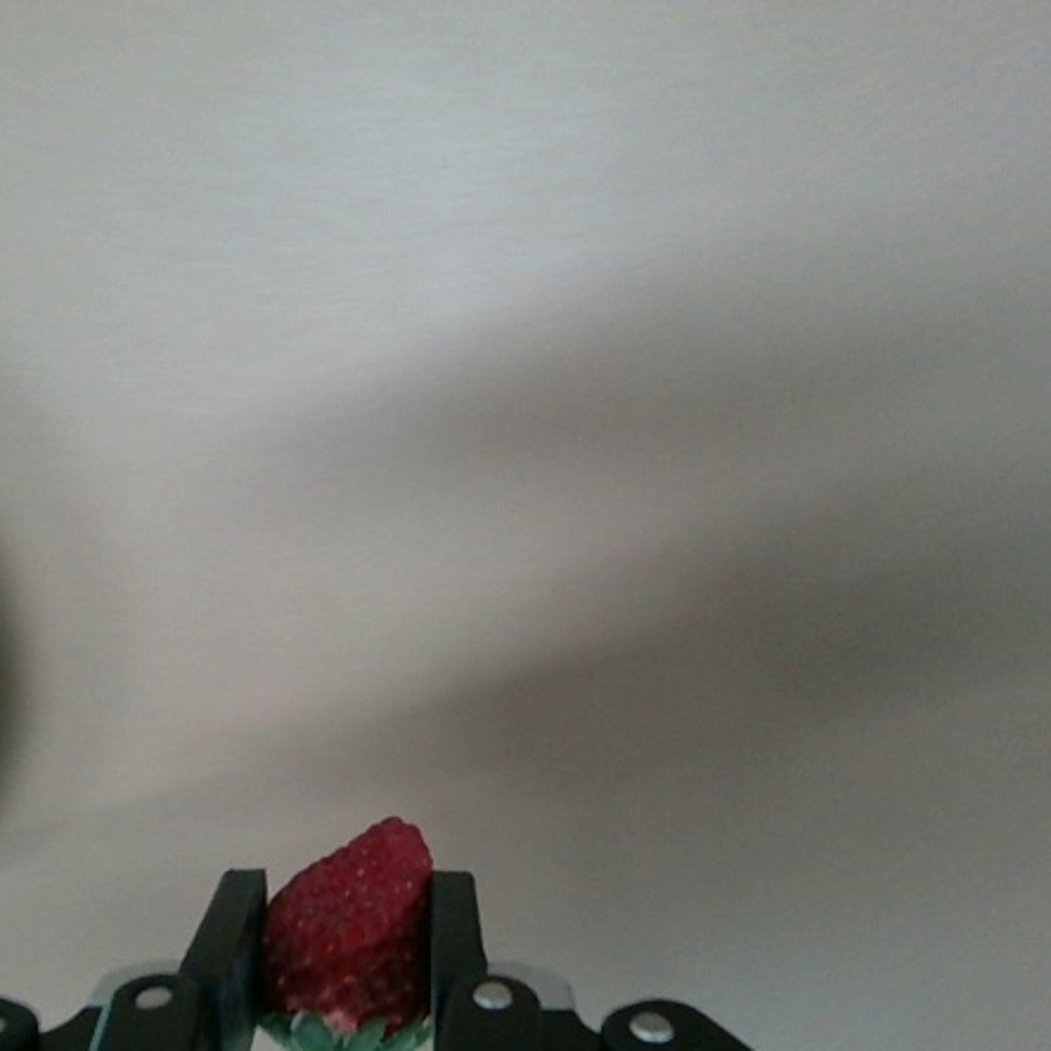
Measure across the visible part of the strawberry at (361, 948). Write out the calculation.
Actual size ≈ 2.5 cm
Endpoints: (263, 947), (427, 950)
Size in the image = √((427 - 263)² + (950 - 947)²) = 164 px
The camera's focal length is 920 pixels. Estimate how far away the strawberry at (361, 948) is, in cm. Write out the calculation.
Depth = focal length · actual size / size in the image = 920 · 2.5 / 164 = 14.0 cm
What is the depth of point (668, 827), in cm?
23.6
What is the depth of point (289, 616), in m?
0.23
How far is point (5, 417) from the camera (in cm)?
22.9
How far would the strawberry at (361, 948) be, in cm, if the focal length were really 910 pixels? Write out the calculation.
Depth = focal length · actual size / size in the image = 910 · 2.5 / 164 = 13.9 cm
